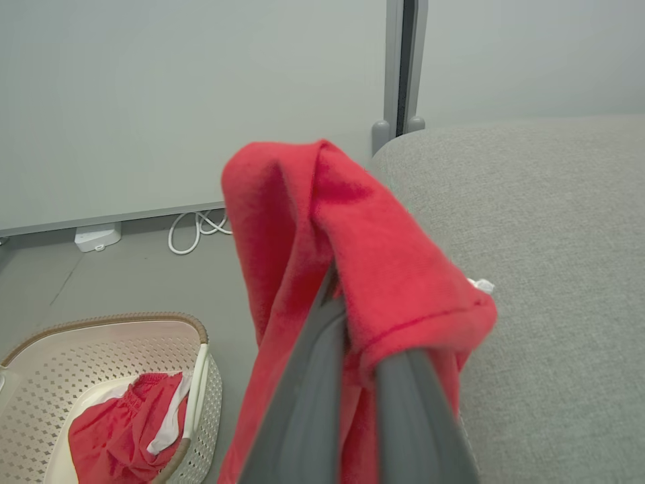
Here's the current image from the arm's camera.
What distance is the seat at (606, 269) from the camera at?
21.4cm
Under 70cm from the camera, the power strip at (95, 236)?
no
What's the spatial distance between the seat at (606, 269) and the spot at pixel (142, 328)?
56.5cm
Which one is more distant from the lens: the basket at (101, 322) or the spot at pixel (117, 175)?
the spot at pixel (117, 175)
Relative to the camera, is the spot at pixel (58, 275) farther off than the spot at pixel (151, 66)?
yes
Say which is nearer to the lens: the spot at pixel (142, 328) or the spot at pixel (535, 127).
the spot at pixel (535, 127)
From where this photo was taken, how far away is the spot at pixel (529, 56)?
60.0cm
Find the real distance, not the image one, between the power strip at (95, 236) and the basket at (101, 322).
42.7cm
